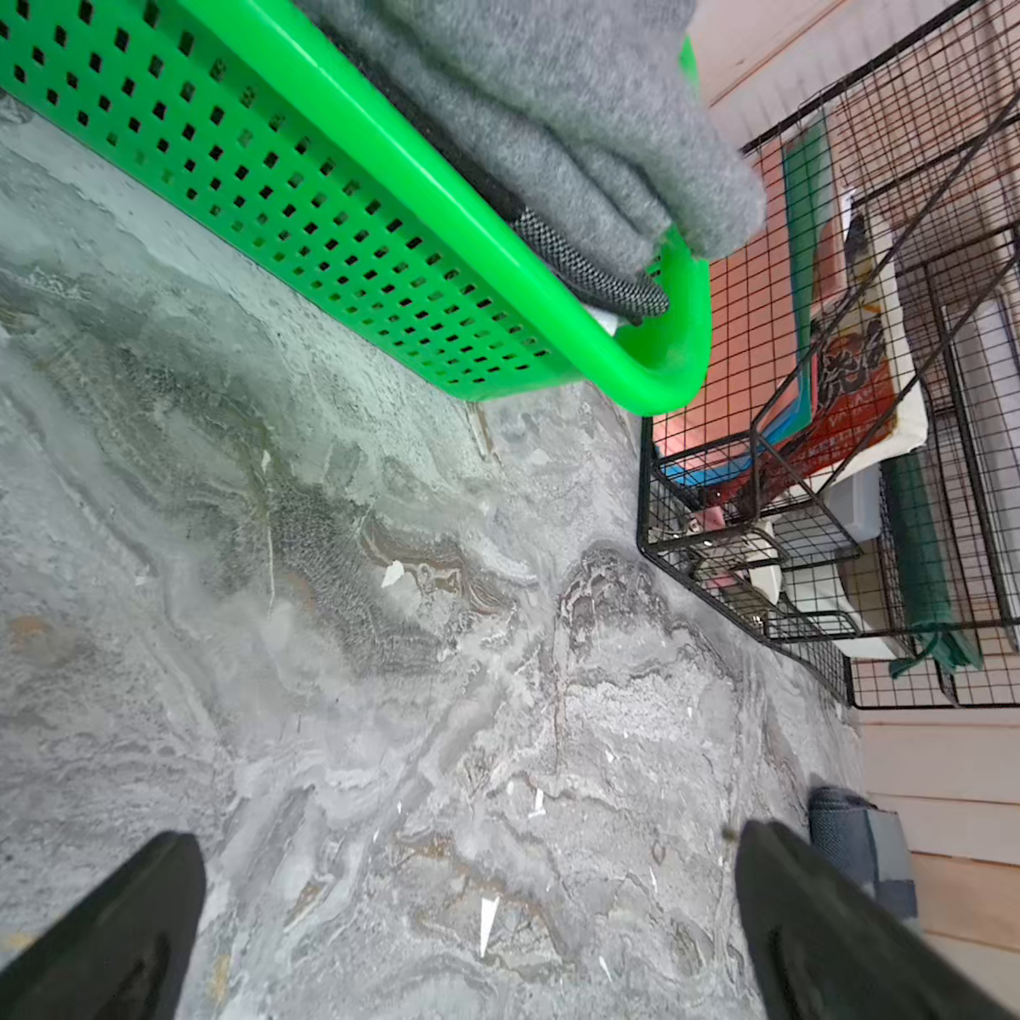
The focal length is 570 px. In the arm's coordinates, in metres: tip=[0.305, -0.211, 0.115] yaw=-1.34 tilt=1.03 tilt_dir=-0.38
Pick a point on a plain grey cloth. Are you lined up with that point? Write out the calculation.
Plain grey cloth: at (577, 61)
Spot straight below the gripper: (225, 790)
Gap right in the image ~ 0.019 m
Gap up in the image ~ 0.166 m
Image right, in the arm's axes = (cos(yaw), sin(yaw)) = (cos(-1.34), sin(-1.34)) = (0.229, -0.973)
Image up, in the arm's axes = (-sin(yaw), cos(yaw)) = (0.973, 0.229)
Move = gap right * image right + gap up * image up = 0.019 * (0.229, -0.973) + 0.166 * (0.973, 0.229) = (0.166, 0.020) m
Goal = tip + move = (0.305, -0.211) + (0.166, 0.020) = (0.471, -0.191) m
Length of the move = sqrt(0.166**2 + 0.020**2) = 0.167 m
Lined up (within 0.02 m)? 0.167 >= 0.02, so no
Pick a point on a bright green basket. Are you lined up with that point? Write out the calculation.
Bright green basket: at (208, 93)
Spot straight below the gripper: (225, 790)
Gap right in the image ~ -0.049 m
Gap up in the image ~ 0.149 m
Image right, in the arm's axes = (cos(yaw), sin(yaw)) = (cos(-1.34), sin(-1.34)) = (0.229, -0.973)
Image up, in the arm's axes = (-sin(yaw), cos(yaw)) = (0.973, 0.229)
Move = gap right * image right + gap up * image up = -0.049 * (0.229, -0.973) + 0.149 * (0.973, 0.229) = (0.134, 0.082) m
Goal = tip + move = (0.305, -0.211) + (0.134, 0.082) = (0.439, -0.129) m
Length of the move = sqrt(0.134**2 + 0.082**2) = 0.157 m
Lined up (within 0.02 m)? 0.157 >= 0.02, so no
